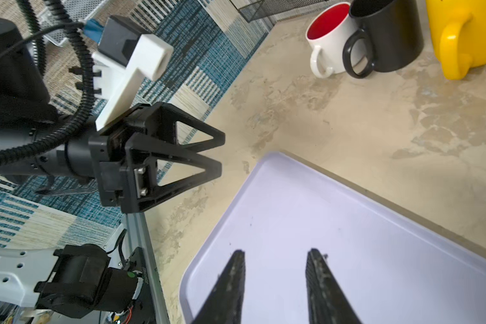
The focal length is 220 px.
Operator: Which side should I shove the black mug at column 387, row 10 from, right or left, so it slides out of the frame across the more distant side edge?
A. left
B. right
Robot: B.
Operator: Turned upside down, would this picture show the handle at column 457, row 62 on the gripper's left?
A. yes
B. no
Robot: A.
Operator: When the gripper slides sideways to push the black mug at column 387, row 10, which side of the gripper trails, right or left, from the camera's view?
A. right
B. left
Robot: B.
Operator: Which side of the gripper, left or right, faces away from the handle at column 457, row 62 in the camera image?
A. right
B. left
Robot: B.
